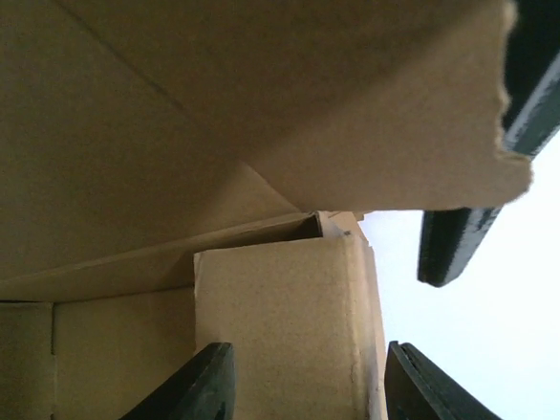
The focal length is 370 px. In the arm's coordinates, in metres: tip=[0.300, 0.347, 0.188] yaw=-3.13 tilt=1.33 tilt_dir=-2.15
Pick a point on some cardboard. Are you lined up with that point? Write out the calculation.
Cardboard: pixel (293, 303)
Going straight down, the gripper lands at: (310, 364)
Error right in the image ≈ -0.010 m
Error up in the image ≈ 0.013 m
Image right, in the arm's axes = (cos(yaw), sin(yaw)) = (cos(-3.13), sin(-3.13)) = (-1.000, -0.012)
Image up, in the arm's axes = (-sin(yaw), cos(yaw)) = (0.012, -1.000)
Move = error right × image right + error up × image up = -0.010 × (-1.000, -0.012) + 0.013 × (0.012, -1.000) = (0.010, -0.013) m
Goal = tip + move = (0.300, 0.347) + (0.010, -0.013) = (0.310, 0.334) m
Distance to move = √(0.010² + (-0.013)²) = 0.016 m
Lined up (within 0.02 m)? 0.016 < 0.02, so yes
